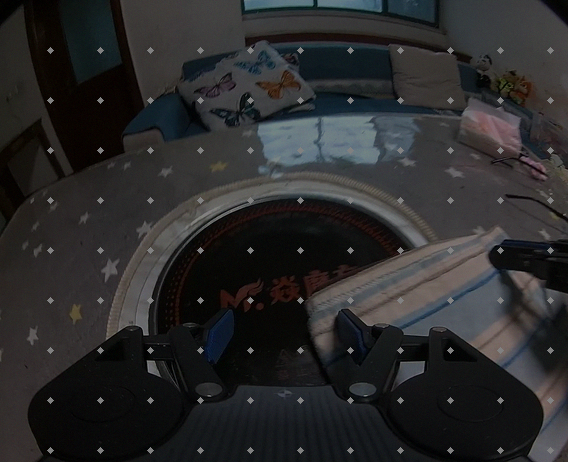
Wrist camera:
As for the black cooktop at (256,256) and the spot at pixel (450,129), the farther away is the spot at pixel (450,129).
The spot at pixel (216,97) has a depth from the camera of one thousand one hundred fifty-six millimetres.
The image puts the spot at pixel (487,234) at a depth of one hundred ninety-five millimetres.
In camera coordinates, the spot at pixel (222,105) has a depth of one thousand one hundred fifty-eight millimetres.
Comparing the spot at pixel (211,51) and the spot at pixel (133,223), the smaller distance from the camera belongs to the spot at pixel (133,223).
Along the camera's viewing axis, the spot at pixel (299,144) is three hundred sixty-four millimetres out.
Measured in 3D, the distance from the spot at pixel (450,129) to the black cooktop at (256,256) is four hundred sixty-three millimetres.
